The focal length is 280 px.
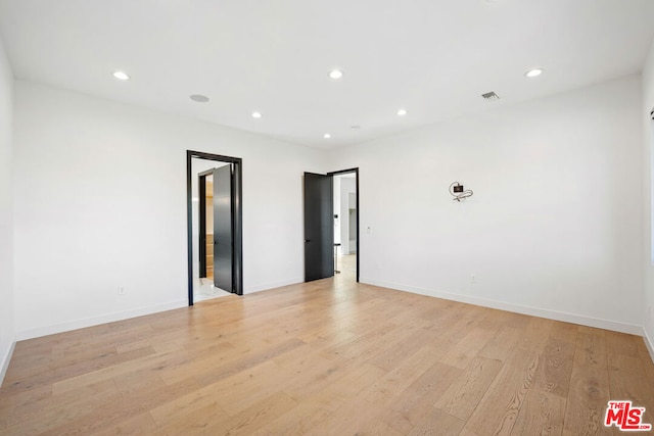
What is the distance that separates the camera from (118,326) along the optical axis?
349 cm

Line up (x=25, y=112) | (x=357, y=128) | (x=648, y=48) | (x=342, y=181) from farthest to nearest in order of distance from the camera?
(x=342, y=181) → (x=357, y=128) → (x=25, y=112) → (x=648, y=48)

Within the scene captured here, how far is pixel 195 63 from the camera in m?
2.82

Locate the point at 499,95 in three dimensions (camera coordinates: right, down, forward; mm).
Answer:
(2181, -1553, 3588)

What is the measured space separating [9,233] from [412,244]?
5140mm

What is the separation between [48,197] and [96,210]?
0.45m

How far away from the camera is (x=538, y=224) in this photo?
3697 millimetres

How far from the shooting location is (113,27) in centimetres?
228

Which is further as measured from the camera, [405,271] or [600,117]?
[405,271]

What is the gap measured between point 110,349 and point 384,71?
13.2ft

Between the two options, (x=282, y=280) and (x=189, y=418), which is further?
(x=282, y=280)

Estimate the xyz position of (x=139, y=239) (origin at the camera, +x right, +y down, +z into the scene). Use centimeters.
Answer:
(-256, 29, 386)

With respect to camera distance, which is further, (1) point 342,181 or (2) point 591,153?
(1) point 342,181

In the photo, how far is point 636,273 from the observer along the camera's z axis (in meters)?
3.10

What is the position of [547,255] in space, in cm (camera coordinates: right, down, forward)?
(283, 49, 363)

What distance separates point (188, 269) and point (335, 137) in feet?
11.3

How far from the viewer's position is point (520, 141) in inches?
151

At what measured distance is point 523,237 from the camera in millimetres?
3814

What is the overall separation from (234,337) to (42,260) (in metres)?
2.35

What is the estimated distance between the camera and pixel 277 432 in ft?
5.72

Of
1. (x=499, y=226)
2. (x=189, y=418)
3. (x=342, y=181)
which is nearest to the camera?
(x=189, y=418)

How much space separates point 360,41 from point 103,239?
3.77 m

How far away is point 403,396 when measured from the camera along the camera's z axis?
2.08m
